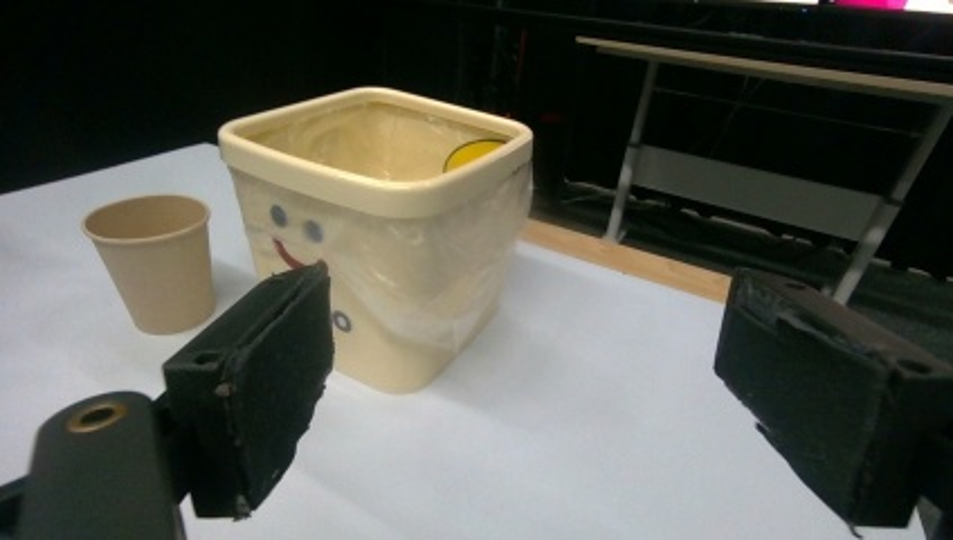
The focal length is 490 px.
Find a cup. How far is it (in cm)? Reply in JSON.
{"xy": [153, 262], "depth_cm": 31.2}
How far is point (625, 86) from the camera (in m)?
1.832
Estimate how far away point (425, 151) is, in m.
0.397
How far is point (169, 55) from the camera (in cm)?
101.0
